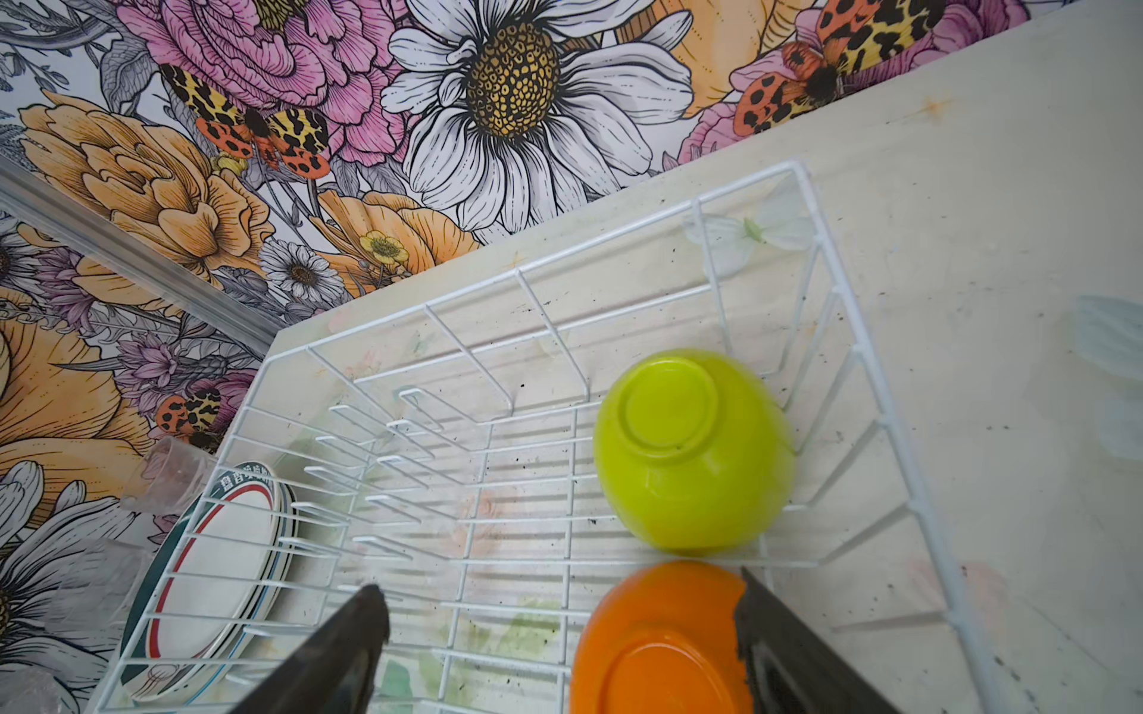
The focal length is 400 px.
The span of the lime-green bowl at (692, 432) from edge to edge is 0.096 m.
Comparing how far the lime-green bowl at (692, 432) and the orange bowl at (656, 655) are from the camera, the nearer is the orange bowl.
The plate at (188, 638) lies at roughly 0.383 m from the camera.
